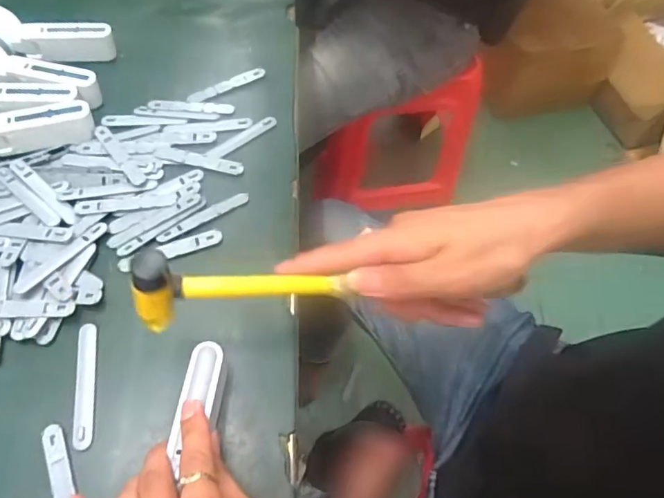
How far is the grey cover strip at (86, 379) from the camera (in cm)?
39.7
